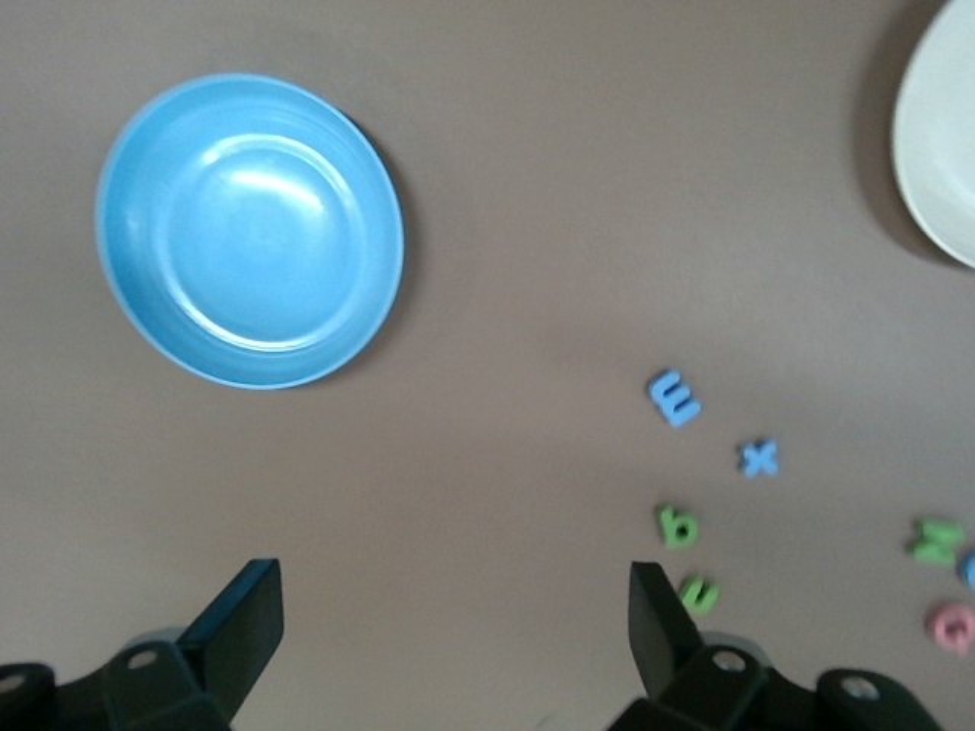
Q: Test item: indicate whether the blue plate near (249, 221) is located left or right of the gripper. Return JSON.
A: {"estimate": "left"}
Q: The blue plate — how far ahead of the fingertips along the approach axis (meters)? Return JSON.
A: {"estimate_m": 0.244}
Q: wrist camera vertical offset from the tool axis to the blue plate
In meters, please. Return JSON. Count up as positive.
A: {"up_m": 0.143}
